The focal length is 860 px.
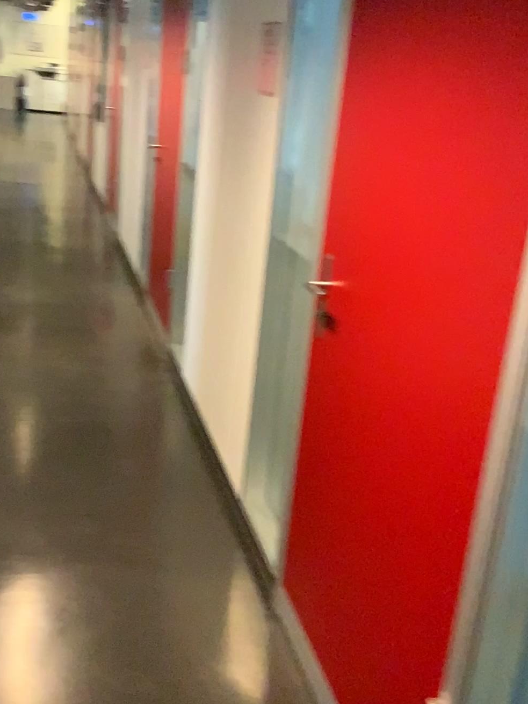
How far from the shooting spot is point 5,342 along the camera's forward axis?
15.1 ft

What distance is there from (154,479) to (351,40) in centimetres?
201

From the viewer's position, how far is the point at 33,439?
3.55m

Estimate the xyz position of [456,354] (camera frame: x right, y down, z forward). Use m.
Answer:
(0.35, 0.00, 1.56)

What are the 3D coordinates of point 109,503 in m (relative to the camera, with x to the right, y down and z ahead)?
(-0.56, 0.55, 3.13)

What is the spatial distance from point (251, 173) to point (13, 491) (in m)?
1.45

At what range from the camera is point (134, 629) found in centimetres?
247

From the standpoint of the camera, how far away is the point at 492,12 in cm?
148

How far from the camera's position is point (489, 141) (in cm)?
148

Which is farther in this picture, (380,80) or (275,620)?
(275,620)

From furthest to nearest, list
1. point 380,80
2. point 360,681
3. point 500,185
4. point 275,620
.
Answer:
point 275,620, point 360,681, point 380,80, point 500,185

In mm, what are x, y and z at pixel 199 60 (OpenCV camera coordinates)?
(-265, -1188, 3447)

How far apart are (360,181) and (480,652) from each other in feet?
3.18

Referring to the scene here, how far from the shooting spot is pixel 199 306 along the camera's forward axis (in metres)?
3.41

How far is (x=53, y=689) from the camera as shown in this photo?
2203mm

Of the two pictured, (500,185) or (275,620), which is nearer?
(500,185)

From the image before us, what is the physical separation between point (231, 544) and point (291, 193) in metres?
1.22

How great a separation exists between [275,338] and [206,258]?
754mm

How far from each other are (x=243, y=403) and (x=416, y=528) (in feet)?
5.43

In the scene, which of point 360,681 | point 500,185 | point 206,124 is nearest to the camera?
point 500,185

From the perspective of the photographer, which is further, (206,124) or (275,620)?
(206,124)

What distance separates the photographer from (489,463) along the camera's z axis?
1.46 meters

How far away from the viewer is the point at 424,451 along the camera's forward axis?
171cm
